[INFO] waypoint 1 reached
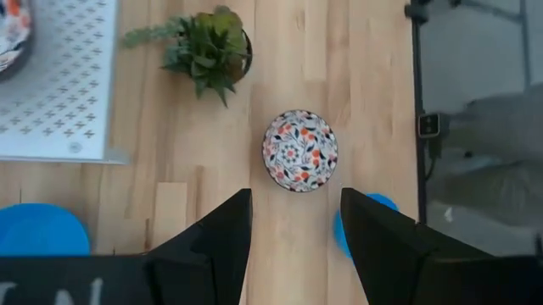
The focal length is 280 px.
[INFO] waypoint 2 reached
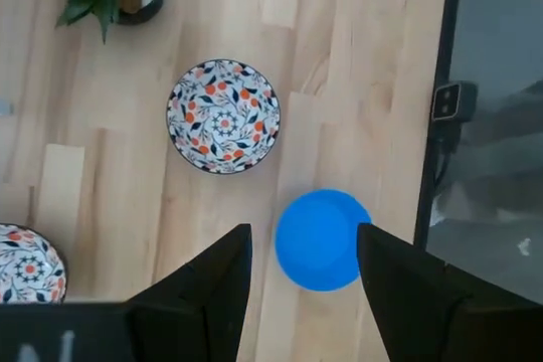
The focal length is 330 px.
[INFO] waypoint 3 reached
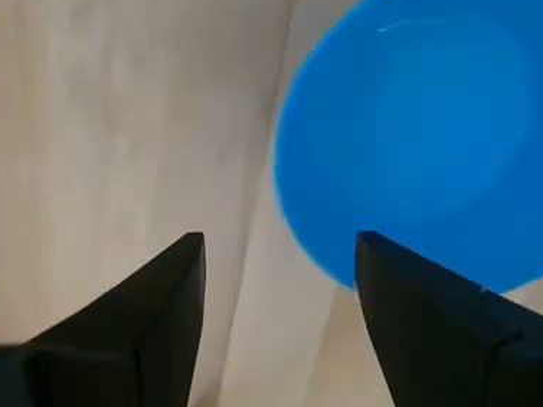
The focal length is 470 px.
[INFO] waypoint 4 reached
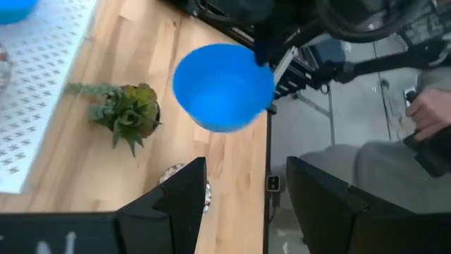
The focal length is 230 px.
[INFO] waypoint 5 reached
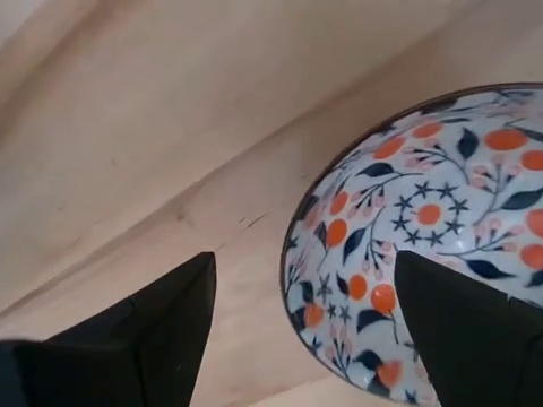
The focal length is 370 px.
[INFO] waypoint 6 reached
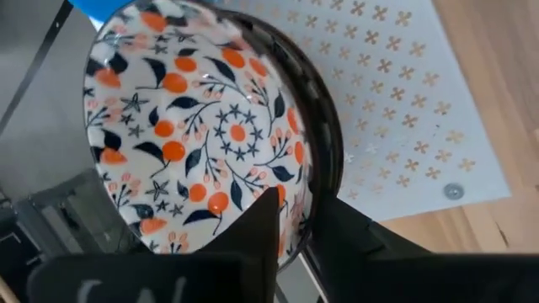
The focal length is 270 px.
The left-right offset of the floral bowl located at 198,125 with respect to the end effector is 5.3 centimeters left.
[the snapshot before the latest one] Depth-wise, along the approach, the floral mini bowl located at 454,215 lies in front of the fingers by 4.9 centimeters.
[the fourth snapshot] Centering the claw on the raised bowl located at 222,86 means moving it 1.8 centimeters left and 0.4 centimeters up.
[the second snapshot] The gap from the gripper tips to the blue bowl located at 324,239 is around 31.9 centimeters.
